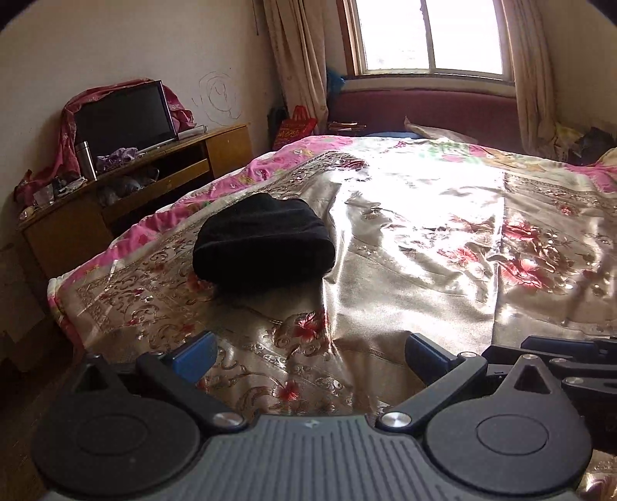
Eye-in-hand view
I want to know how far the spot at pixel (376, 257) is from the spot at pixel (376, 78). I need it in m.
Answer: 2.27
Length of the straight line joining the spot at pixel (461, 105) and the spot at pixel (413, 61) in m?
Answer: 0.65
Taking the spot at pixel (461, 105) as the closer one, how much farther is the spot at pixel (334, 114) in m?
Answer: 0.51
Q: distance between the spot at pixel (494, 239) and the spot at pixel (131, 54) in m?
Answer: 2.07
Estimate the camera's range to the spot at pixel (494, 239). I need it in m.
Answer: 0.45
